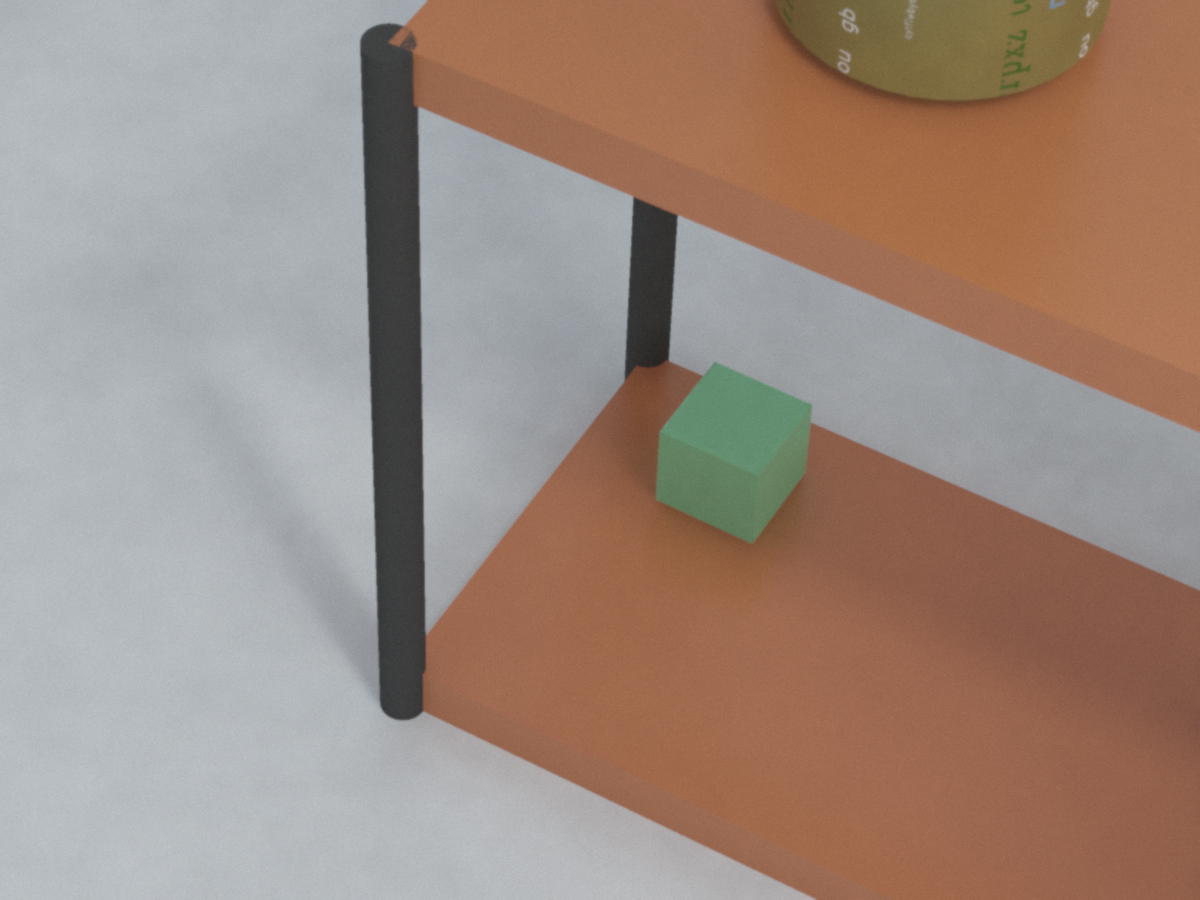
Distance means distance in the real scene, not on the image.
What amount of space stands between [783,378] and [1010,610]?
0.434 ft

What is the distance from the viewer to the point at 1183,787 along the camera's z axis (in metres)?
1.061

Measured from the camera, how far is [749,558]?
1116 millimetres

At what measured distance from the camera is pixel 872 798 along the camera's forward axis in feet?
3.461

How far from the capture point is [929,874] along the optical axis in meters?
1.037

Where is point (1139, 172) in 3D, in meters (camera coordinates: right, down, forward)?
(0.132, -0.068, 0.870)

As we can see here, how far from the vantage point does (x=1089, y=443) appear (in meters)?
1.176

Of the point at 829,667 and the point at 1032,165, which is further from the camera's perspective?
the point at 829,667

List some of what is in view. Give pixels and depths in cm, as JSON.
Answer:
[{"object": "cube", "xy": [733, 452], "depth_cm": 109.8}]

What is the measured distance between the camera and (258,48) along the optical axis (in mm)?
1294

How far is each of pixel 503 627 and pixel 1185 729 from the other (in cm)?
21.0

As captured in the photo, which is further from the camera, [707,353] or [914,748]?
[707,353]

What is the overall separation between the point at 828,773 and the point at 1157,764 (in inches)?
3.91

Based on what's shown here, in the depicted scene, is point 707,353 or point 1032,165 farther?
point 707,353

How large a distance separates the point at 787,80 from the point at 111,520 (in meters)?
0.345

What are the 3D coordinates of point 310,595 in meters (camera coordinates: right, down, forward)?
(-0.092, 0.046, 1.124)

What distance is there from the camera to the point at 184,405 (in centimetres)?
117.6

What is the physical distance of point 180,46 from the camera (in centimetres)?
129.3
